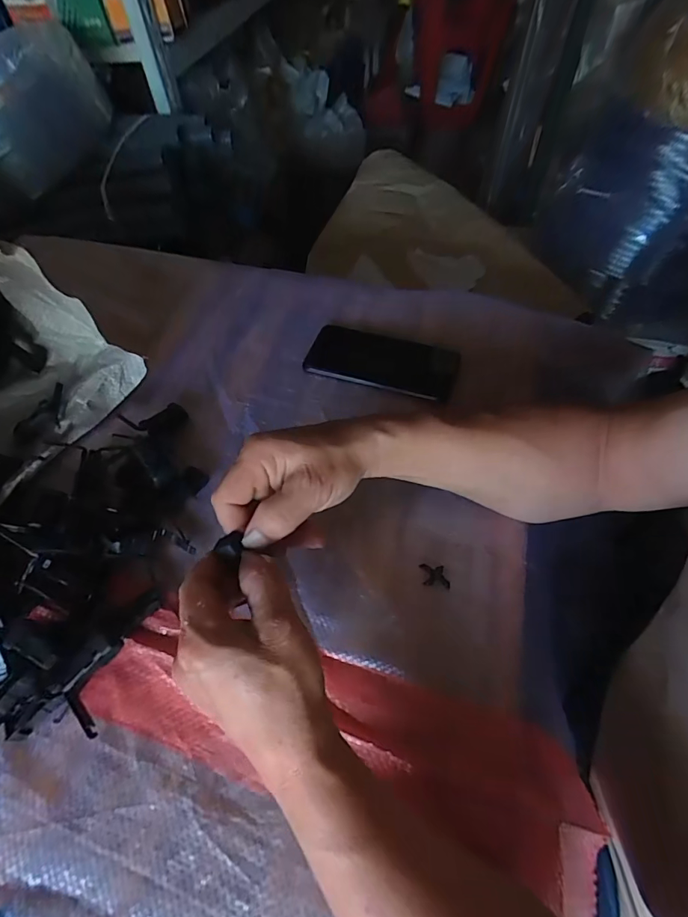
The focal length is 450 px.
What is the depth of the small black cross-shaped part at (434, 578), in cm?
36.0
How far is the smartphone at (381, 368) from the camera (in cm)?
49.8
